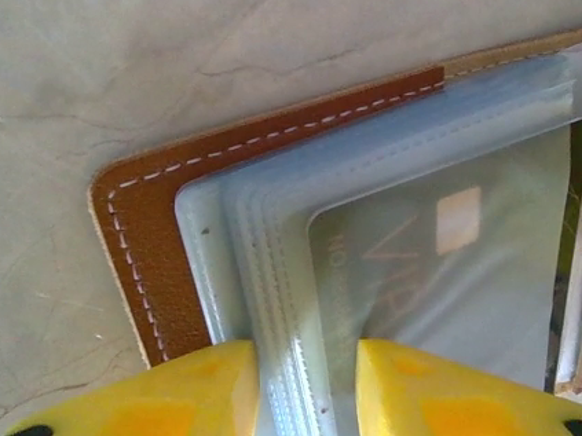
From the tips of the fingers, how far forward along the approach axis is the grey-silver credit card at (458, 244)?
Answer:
0.008 metres
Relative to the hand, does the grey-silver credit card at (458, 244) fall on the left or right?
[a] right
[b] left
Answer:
a
